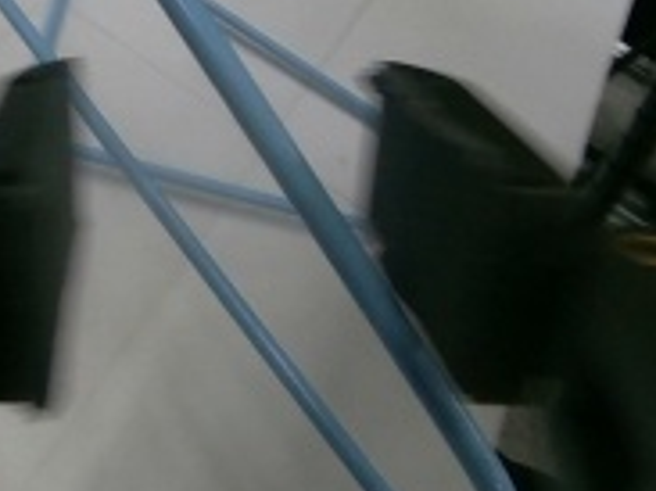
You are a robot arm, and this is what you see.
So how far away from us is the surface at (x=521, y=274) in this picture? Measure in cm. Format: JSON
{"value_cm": 9}

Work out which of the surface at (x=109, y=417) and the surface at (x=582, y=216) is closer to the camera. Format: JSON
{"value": "surface at (x=582, y=216)"}

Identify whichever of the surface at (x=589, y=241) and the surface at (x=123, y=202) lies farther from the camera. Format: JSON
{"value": "surface at (x=123, y=202)"}

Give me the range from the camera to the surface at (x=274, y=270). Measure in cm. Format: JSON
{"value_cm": 25}

